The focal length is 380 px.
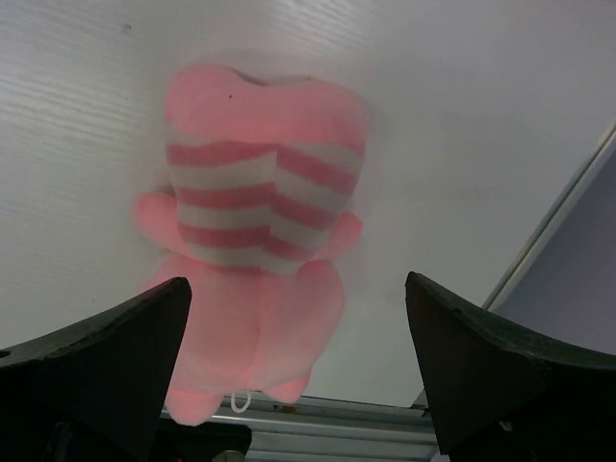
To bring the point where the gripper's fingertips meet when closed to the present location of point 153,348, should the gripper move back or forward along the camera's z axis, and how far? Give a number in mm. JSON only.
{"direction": "back", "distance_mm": 35}

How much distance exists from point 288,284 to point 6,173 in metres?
0.169

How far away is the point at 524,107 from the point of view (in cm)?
23.3

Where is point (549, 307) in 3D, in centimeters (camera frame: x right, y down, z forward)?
(19.6, 6.0, 30.9)

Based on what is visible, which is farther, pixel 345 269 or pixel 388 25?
pixel 345 269

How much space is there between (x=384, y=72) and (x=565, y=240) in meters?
0.210

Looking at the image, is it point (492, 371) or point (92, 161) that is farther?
point (92, 161)

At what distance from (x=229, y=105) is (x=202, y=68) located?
0.151ft

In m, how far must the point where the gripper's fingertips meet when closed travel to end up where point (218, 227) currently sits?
0.046

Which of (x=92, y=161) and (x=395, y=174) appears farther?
(x=395, y=174)

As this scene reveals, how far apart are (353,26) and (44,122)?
0.170 metres

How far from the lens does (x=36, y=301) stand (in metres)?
0.252

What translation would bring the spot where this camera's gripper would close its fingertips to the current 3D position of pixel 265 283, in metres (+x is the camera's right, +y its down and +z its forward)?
(-0.016, 0.005, 0.034)

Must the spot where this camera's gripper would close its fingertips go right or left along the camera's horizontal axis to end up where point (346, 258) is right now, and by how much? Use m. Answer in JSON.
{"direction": "right", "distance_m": 0.031}

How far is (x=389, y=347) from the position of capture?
326mm

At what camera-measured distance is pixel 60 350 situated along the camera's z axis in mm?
77

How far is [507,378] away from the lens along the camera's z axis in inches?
2.82

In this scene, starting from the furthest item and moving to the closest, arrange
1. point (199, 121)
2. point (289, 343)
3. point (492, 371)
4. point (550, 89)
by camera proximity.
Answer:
point (550, 89) > point (289, 343) > point (199, 121) > point (492, 371)

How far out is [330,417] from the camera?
372 mm

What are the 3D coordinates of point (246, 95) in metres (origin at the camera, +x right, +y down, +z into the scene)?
(-0.026, -0.057, 0.158)

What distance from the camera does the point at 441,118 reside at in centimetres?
22.9

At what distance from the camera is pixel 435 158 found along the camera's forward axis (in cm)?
24.2

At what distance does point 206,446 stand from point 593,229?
38.0 cm

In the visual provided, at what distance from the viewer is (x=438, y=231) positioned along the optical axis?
10.66 inches

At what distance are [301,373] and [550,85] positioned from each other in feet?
0.751

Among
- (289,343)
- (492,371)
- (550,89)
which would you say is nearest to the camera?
(492,371)

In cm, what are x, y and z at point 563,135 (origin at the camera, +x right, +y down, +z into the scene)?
(16.6, -6.5, 24.6)
